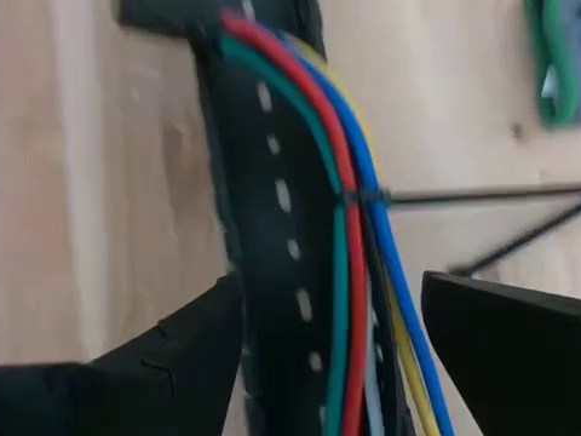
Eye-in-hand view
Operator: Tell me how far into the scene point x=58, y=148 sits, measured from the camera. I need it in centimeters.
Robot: About 18.2 cm.
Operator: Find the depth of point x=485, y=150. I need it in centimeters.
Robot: About 19.1 cm.
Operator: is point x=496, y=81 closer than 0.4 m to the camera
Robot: Yes.
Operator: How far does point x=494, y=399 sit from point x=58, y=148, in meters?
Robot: About 0.195 m.
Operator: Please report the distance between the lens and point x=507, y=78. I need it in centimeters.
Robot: About 19.9 cm.
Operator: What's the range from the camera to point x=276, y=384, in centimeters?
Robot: About 15.3 cm.
